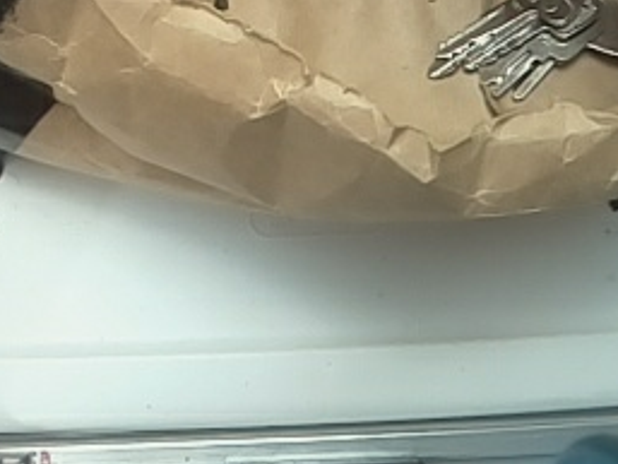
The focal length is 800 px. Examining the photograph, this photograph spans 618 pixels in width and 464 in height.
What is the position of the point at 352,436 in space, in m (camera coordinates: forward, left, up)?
(0.287, -0.016, -0.073)

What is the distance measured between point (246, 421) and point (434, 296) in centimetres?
8.1

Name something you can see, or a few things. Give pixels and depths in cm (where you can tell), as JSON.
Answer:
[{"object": "paper nest", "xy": [280, 114]}, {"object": "keys", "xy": [537, 30], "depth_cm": 29.4}]

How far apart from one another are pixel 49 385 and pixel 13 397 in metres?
0.013

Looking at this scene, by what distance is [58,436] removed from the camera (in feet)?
0.892

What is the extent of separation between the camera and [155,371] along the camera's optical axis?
0.276m

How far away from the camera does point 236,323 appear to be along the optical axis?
0.927 ft

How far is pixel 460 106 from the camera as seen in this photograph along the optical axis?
0.290 m

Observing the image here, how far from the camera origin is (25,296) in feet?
0.887

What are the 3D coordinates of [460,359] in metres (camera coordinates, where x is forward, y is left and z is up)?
(0.295, -0.055, -0.046)

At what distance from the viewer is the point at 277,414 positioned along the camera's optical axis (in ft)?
0.928

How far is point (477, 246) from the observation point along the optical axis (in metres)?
0.298

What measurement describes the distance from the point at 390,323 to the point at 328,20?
0.112m

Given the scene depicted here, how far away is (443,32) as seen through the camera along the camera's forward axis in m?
0.295

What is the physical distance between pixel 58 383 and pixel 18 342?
2.0 centimetres
